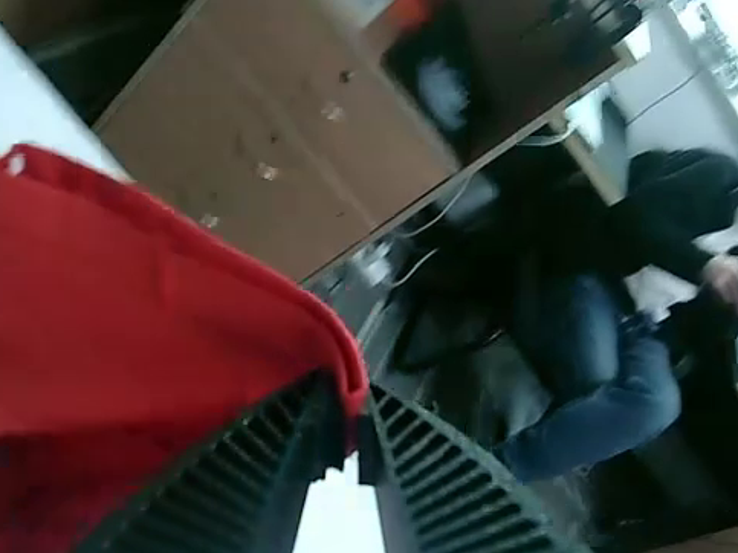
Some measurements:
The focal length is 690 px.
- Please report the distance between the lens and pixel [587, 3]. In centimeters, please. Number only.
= 101.1
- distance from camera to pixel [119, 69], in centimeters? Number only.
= 168.9
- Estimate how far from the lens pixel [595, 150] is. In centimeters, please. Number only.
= 152.1
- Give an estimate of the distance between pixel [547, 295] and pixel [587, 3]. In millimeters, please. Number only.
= 847
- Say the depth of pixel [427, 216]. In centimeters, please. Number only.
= 210.9
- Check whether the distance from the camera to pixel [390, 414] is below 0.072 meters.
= No
